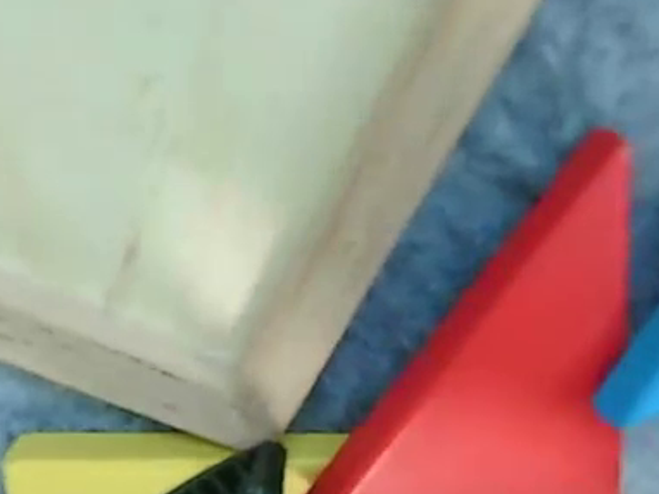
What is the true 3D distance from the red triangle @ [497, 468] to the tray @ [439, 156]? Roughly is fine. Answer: 0.04 m.
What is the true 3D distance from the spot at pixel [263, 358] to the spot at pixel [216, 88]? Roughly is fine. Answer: 0.04 m.
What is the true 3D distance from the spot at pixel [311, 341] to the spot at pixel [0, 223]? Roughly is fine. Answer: 0.04 m.
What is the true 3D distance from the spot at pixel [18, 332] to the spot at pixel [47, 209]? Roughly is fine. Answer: 0.02 m.
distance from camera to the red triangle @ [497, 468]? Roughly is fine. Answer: 0.11 m.
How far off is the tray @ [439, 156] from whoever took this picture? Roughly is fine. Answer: 0.09 m.
